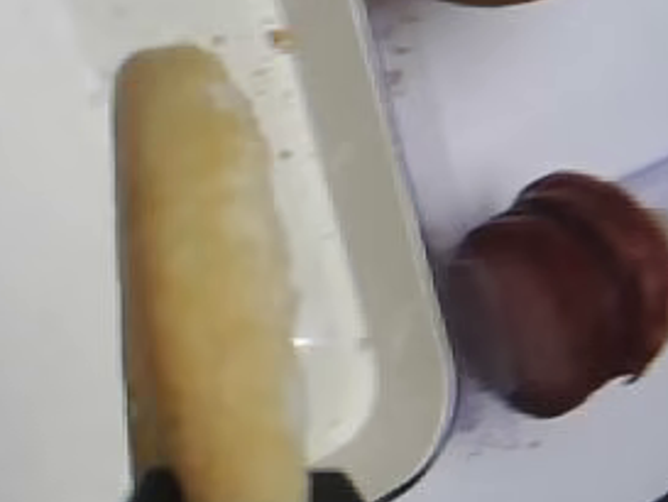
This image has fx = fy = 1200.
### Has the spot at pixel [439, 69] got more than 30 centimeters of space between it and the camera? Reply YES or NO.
YES

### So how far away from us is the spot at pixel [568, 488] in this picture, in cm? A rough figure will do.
40 centimeters

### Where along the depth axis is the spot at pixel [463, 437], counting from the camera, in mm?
378 millimeters

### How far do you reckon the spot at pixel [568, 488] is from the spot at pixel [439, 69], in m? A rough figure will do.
0.14 meters

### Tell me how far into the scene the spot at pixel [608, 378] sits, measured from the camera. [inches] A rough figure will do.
13 inches

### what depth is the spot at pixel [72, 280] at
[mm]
301 millimeters

